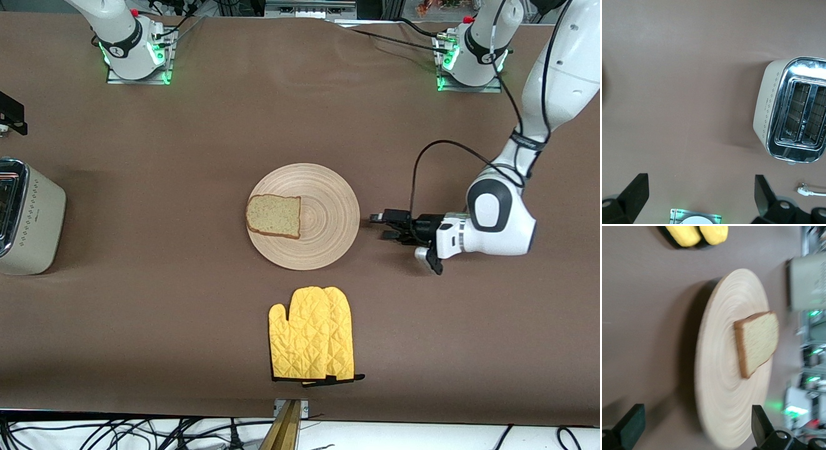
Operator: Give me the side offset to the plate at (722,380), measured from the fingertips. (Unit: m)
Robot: 0.029m to the right.
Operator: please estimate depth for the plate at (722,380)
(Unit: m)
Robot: 0.279m.
